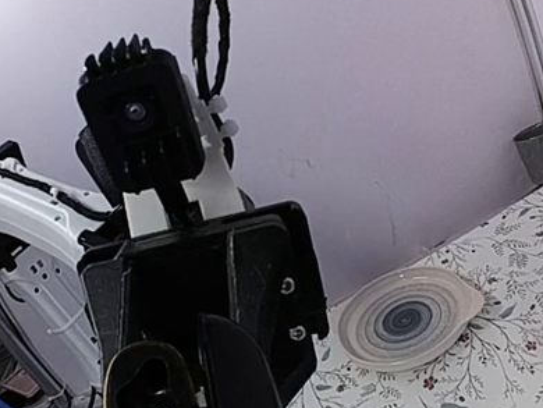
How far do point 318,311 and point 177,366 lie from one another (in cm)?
10.9

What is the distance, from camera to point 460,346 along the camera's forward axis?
1.745ft

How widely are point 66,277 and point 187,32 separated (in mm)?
366

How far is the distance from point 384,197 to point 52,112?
1.744ft

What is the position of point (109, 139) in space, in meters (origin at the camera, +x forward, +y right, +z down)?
(0.157, -0.056, -0.022)

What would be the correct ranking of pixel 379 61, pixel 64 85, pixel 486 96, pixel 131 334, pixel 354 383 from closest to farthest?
pixel 131 334, pixel 354 383, pixel 64 85, pixel 379 61, pixel 486 96

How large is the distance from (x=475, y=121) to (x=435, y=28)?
172mm

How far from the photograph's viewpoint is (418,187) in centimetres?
76.1

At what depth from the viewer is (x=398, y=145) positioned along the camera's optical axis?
2.401ft

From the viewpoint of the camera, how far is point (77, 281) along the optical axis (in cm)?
48.7

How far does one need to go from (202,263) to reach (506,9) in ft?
2.426

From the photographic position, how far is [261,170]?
711mm

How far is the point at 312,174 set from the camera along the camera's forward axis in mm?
726

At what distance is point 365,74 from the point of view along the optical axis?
0.686m

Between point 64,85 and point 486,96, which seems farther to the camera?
point 486,96

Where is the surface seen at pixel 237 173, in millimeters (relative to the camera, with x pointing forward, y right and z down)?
(706, -51, -46)

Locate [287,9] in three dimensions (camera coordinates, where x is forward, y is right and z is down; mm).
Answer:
(637, 24, -277)

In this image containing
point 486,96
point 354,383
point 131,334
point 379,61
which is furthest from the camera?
point 486,96

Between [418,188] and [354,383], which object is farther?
[418,188]

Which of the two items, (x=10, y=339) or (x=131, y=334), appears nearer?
(x=131, y=334)

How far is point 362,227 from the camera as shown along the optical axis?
0.769 m

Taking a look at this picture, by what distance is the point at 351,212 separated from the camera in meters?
0.757

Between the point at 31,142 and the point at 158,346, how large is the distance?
63.1 cm
